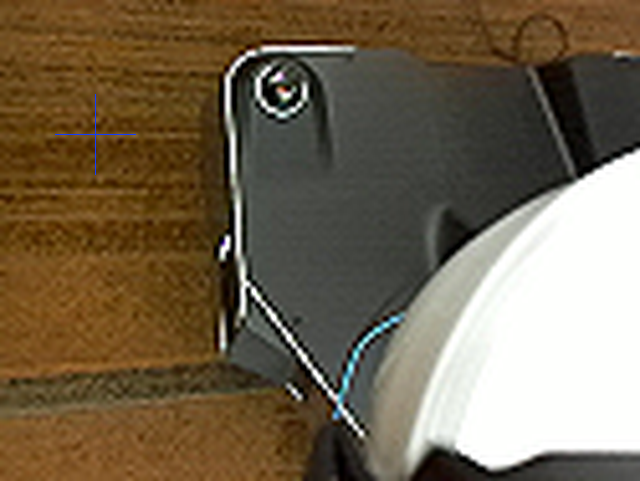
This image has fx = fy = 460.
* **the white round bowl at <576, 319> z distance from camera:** 0.15 m.
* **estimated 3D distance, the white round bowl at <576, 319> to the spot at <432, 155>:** 0.39 m.
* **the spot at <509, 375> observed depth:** 0.15 m.
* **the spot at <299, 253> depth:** 0.44 m.
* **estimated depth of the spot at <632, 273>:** 0.15 m.
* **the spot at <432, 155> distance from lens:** 0.52 m.
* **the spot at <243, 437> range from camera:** 0.69 m.
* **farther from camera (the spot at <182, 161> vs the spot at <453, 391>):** The spot at <182, 161>.
